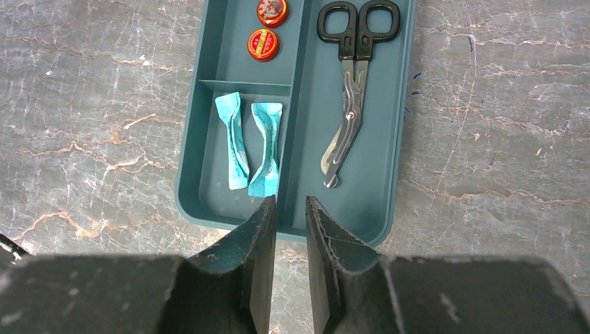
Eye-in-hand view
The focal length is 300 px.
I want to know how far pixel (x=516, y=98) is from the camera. Somewhere near 8.1 inches.
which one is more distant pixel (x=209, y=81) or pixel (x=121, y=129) Pixel (x=121, y=129) is deeper.
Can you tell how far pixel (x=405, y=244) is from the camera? The depth is 8.4 inches.
